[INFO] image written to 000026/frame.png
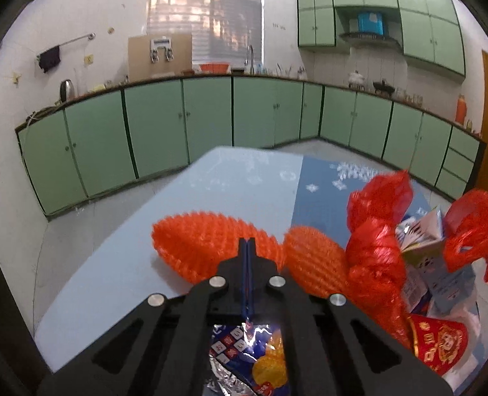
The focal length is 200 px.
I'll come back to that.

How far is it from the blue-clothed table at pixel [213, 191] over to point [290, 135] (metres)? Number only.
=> 1.979
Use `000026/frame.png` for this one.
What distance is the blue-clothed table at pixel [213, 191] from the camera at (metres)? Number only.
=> 0.322
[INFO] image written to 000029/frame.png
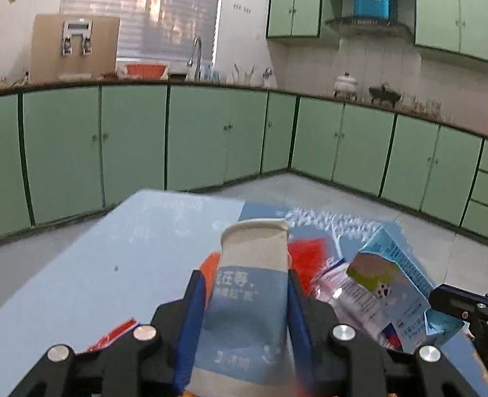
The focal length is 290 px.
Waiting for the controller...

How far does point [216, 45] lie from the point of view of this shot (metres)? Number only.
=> 2.394
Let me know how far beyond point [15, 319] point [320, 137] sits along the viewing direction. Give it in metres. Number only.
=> 2.287
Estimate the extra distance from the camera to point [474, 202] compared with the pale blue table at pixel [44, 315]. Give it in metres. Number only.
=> 1.436
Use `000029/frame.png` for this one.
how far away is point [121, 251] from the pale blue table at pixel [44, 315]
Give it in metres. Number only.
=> 0.157
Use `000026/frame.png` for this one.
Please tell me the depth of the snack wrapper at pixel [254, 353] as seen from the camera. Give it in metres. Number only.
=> 0.106
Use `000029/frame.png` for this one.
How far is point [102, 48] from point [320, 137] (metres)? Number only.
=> 1.897
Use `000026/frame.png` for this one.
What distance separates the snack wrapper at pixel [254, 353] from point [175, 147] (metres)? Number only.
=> 1.507
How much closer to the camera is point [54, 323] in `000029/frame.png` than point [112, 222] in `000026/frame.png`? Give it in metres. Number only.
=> 0.781
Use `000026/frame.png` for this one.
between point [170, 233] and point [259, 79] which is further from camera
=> point [259, 79]
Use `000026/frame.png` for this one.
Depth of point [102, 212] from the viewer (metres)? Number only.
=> 1.102
